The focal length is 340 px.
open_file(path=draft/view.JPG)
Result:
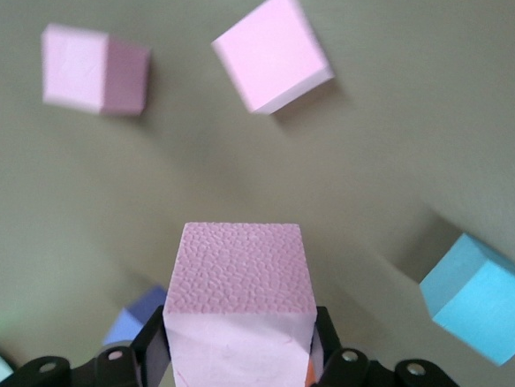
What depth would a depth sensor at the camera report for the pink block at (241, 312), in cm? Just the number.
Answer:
13.3
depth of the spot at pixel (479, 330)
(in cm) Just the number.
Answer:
24.2
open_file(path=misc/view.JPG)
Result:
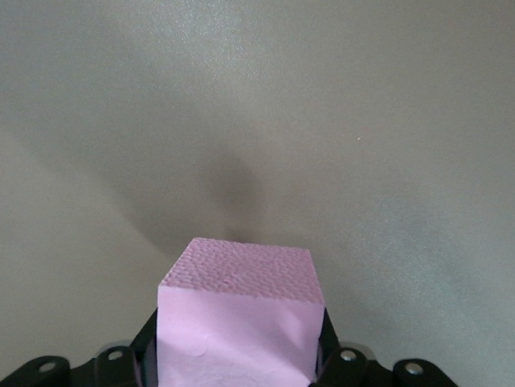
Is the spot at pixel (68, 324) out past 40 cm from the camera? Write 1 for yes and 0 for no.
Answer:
0
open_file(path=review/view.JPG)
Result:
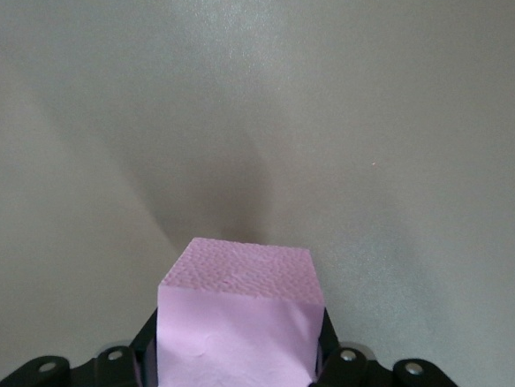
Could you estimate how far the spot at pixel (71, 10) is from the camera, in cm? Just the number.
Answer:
21.5
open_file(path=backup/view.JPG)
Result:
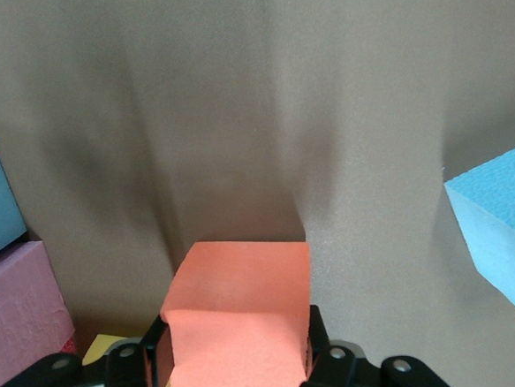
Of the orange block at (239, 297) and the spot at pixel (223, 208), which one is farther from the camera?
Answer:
spot at pixel (223, 208)
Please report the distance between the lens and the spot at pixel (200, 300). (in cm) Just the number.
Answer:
13.6
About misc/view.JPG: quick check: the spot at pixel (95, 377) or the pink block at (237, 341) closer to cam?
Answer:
spot at pixel (95, 377)
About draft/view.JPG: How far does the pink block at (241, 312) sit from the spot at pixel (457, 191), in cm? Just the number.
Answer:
23.4
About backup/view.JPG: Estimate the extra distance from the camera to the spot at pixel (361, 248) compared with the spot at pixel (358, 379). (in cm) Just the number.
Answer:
8.3
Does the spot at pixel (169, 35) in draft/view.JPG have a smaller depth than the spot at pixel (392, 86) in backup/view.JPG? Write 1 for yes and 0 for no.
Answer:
0
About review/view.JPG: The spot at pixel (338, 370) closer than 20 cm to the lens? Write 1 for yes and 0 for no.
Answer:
1
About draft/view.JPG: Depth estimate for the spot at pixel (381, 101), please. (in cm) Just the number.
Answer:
28.5
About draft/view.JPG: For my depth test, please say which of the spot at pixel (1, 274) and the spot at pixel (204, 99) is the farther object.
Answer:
spot at pixel (1, 274)
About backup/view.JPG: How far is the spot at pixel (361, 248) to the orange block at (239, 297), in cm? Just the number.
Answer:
8.1
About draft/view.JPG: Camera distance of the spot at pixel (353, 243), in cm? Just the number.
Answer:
31.6
